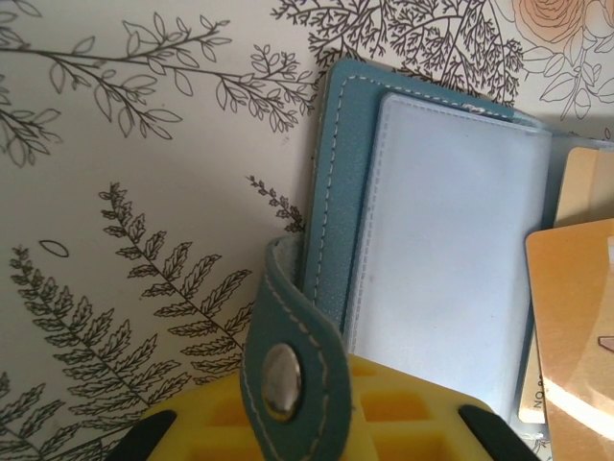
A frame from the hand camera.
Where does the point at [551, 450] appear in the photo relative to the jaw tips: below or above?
below
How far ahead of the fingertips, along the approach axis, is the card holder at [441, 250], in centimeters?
1.6
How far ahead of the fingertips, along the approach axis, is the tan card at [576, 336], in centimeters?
1.5
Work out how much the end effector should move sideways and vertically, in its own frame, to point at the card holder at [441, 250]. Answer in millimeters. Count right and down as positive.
[+32, -25]
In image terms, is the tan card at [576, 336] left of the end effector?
no
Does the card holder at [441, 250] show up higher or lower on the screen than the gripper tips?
higher
